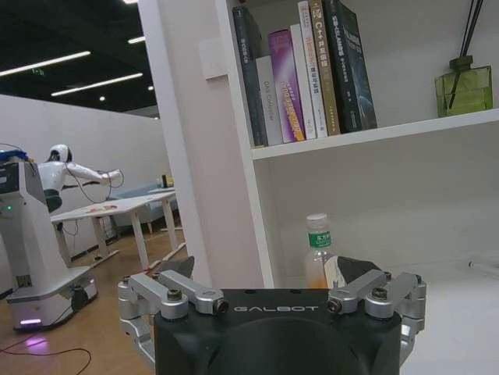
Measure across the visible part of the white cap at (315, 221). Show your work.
True span: about 3.8 cm
Opposite edges: (306, 221), (327, 221)
Span in the image = 327 - 306 = 21 px
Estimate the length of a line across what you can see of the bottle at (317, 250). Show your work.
True span: about 4.5 cm
Opposite edges: (308, 250), (332, 250)
Span in the image = 332 - 308 = 24 px
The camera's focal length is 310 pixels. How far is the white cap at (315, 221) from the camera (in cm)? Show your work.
Distance = focal length * true span / span in the image = 310 * 3.8 / 21 = 56.1 cm
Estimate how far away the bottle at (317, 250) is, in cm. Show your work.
Distance = focal length * true span / span in the image = 310 * 4.5 / 24 = 58.1 cm
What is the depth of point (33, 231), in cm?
230.4
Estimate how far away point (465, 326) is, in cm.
50.7
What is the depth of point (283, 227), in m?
0.799
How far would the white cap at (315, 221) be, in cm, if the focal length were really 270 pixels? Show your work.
Distance = focal length * true span / span in the image = 270 * 3.8 / 21 = 48.9 cm
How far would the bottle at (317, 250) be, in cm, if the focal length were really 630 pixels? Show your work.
Distance = focal length * true span / span in the image = 630 * 4.5 / 24 = 118.1 cm
